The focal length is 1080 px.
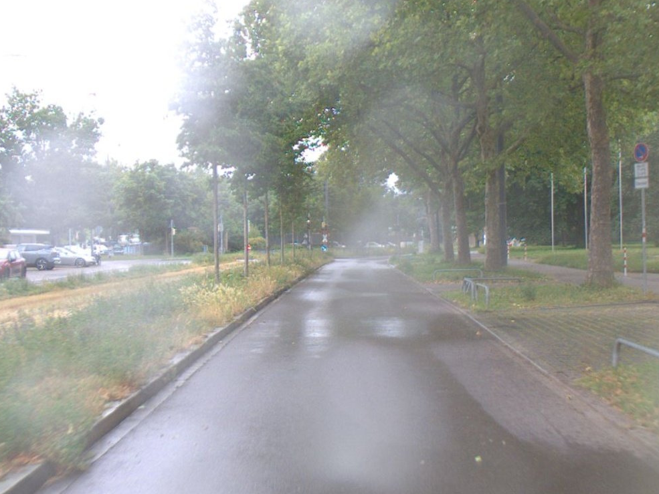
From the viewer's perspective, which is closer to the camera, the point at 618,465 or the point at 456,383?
the point at 618,465

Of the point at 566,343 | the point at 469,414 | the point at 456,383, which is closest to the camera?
the point at 469,414

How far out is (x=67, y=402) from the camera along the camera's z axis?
375 inches

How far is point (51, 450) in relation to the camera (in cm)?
708

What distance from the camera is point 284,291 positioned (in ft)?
100

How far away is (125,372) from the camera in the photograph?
1033 cm

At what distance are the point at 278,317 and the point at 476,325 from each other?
4153 millimetres

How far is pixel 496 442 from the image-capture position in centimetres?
834

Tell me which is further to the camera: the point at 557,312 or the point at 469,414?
the point at 557,312

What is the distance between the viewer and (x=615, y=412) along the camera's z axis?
960 cm

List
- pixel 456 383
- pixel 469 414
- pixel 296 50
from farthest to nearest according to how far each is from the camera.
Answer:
pixel 296 50 > pixel 456 383 > pixel 469 414

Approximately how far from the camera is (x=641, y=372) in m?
11.3

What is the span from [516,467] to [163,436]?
283 centimetres

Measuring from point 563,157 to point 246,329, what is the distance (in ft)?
103

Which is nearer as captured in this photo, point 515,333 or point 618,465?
point 618,465

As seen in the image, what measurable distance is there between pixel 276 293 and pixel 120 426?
19421 mm

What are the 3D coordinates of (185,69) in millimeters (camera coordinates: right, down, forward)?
(-3209, -3781, 24138)

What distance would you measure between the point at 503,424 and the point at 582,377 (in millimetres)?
2866

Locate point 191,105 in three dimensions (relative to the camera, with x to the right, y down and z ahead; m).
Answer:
(-3.08, -3.00, 24.10)

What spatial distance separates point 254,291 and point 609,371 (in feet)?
48.2

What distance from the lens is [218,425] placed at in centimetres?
891

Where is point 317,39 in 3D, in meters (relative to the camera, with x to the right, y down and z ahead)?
(-0.39, -6.35, 34.72)

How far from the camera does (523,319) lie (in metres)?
19.2
